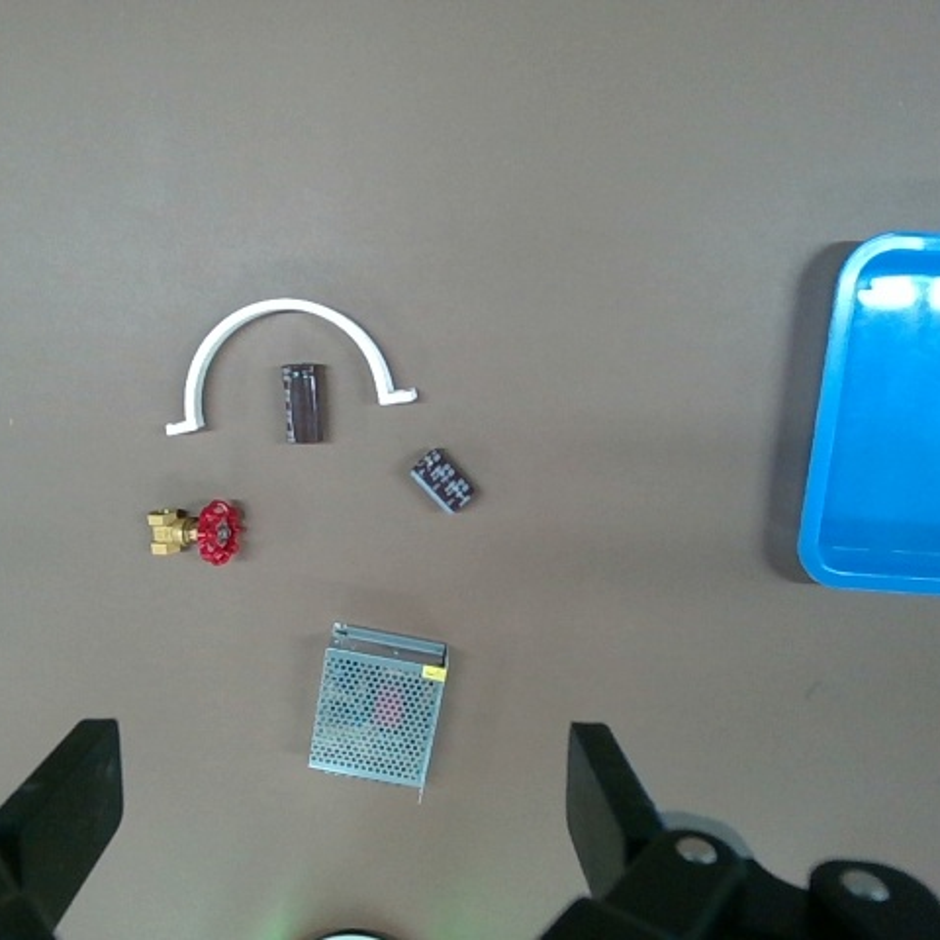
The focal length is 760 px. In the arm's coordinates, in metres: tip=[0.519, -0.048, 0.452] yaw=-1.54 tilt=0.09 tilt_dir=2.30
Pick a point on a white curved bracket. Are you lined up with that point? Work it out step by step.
White curved bracket: at (388, 396)
Where the gripper would land: (417, 476)
Gap right in the picture: about -0.020 m
Gap up in the picture: about 0.063 m
Picture right, in the arm's axes = (cos(yaw), sin(yaw)) = (cos(-1.54), sin(-1.54)) = (0.031, -1.000)
Picture up, in the arm's axes = (-sin(yaw), cos(yaw)) = (1.000, 0.031)
Move = gap right * picture right + gap up * picture up = -0.020 * (0.031, -1.000) + 0.063 * (1.000, 0.031) = (0.062, 0.022) m
Target = tip + move = (0.519, -0.048) + (0.062, 0.022) = (0.581, -0.026) m
Length of the move = sqrt(0.062^2 + 0.022^2) = 0.066 m
Lined up (within 0.02 m)? 0.066 >= 0.02, so no
